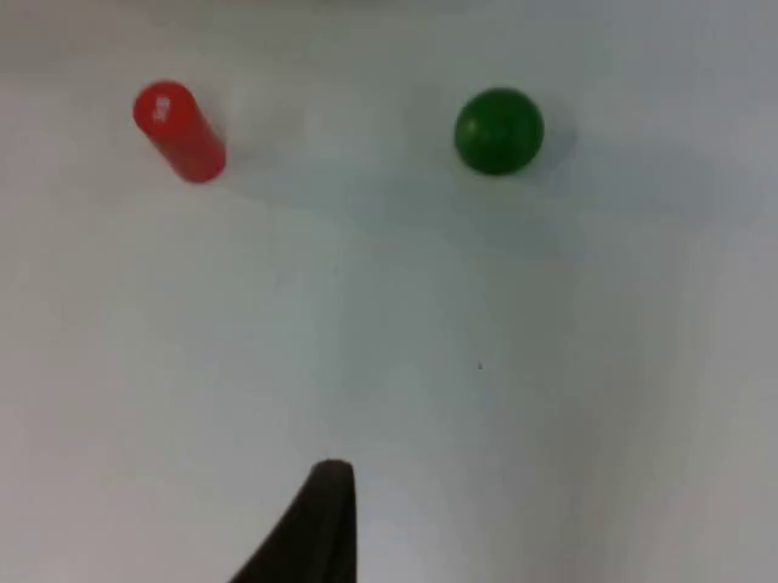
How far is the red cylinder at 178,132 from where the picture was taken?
34.4 centimetres from the camera.
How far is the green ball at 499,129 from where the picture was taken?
36.1 centimetres from the camera.
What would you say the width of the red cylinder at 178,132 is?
Approximately 2.7 centimetres.
